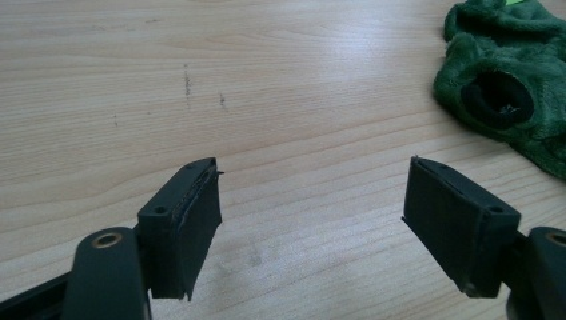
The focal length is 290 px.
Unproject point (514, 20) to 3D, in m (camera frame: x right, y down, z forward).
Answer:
(0.179, -0.108, 0.222)

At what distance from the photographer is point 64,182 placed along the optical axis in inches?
5.85

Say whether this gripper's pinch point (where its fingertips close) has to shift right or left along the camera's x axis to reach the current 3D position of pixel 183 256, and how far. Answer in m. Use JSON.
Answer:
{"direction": "left", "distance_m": 0.034}

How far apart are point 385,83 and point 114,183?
0.600ft

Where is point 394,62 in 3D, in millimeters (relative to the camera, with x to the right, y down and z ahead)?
(84, -75, 219)

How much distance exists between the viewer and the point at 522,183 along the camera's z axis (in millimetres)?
170

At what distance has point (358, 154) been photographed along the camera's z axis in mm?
172

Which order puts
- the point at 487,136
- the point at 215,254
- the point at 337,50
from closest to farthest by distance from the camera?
the point at 215,254 → the point at 487,136 → the point at 337,50

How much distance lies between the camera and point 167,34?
0.707ft

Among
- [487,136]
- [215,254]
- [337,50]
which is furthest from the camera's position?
[337,50]

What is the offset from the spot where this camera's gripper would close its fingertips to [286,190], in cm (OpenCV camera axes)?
(-0.8, 0.9, 4.2)

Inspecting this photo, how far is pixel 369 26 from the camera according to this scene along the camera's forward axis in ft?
0.791

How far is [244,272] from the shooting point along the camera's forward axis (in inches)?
5.21

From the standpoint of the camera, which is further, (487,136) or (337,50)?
(337,50)

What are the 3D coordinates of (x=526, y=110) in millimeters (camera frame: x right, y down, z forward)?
(132, -27, 156)

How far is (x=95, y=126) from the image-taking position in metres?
0.168

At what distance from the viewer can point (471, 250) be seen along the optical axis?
0.230 ft

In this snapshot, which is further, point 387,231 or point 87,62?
point 87,62

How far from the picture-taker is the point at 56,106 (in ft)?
0.569

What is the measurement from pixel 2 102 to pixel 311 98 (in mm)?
188

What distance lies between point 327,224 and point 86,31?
0.219m

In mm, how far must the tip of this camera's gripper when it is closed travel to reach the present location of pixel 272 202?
43

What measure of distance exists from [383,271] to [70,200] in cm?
15.8

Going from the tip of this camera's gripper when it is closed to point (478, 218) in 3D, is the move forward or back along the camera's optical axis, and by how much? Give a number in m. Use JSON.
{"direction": "back", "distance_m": 0.045}

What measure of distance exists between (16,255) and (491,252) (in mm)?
181

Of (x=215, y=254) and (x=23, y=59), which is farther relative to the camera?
(x=23, y=59)

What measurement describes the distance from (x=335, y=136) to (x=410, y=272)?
8.4cm
